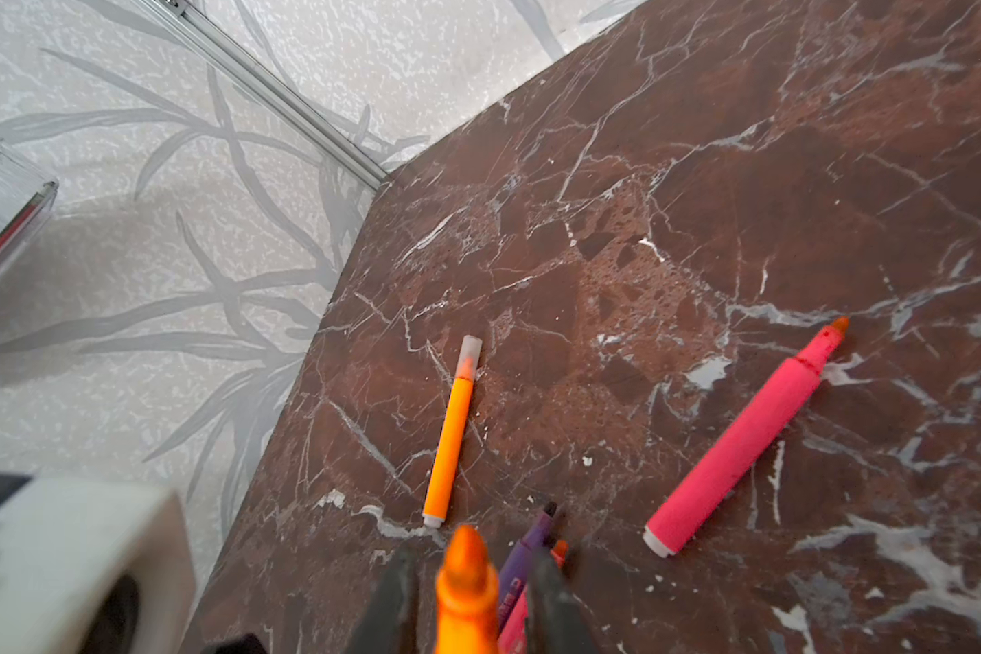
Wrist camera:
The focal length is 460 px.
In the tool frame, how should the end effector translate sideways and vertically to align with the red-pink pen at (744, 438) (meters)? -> 0.121 m right, 0.049 m down
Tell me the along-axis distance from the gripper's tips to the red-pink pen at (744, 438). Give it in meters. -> 0.090 m
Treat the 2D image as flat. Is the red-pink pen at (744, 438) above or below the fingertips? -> above
